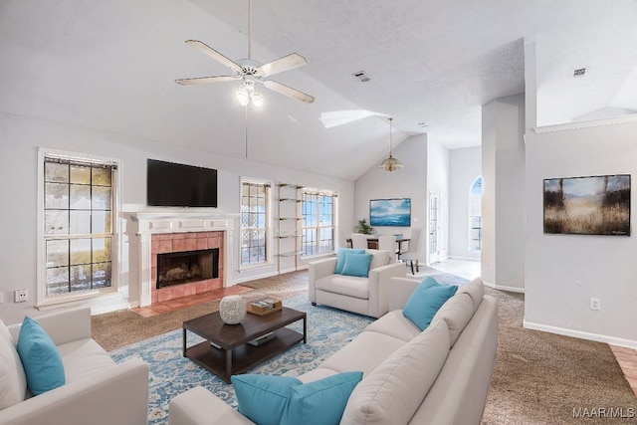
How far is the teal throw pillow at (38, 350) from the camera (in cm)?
142.4
